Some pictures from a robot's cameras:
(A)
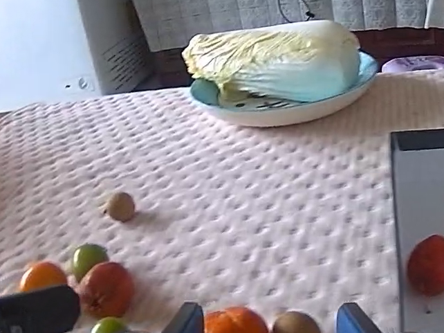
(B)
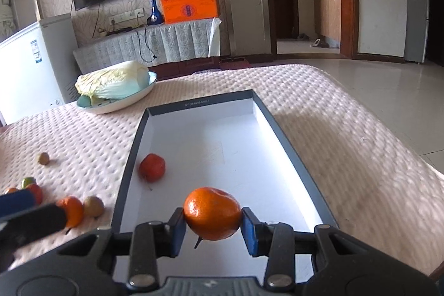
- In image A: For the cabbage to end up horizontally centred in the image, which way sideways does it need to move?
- Left
